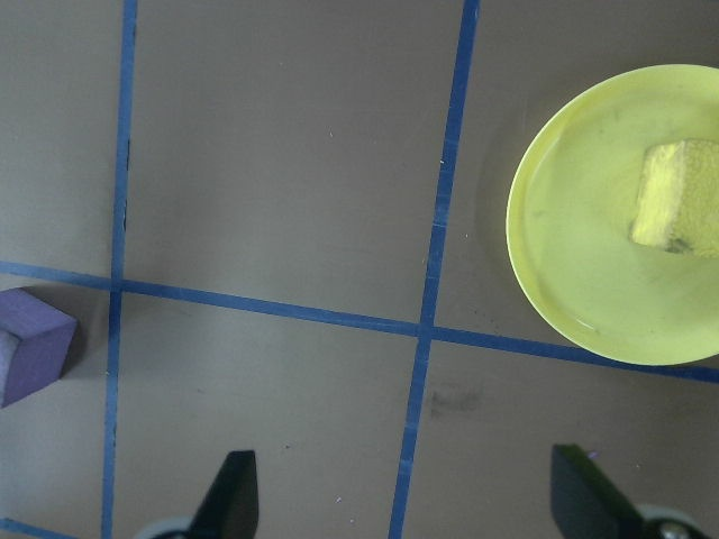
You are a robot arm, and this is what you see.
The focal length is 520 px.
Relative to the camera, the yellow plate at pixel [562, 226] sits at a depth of 33.7 centimeters.
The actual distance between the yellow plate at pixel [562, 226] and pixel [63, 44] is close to 35.8 centimeters.
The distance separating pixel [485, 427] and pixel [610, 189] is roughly 18.3 centimeters.
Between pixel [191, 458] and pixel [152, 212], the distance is 19.0 centimeters.
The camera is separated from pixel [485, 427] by 37.2 centimeters.
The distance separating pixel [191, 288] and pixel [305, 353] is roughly 9.5 centimeters.
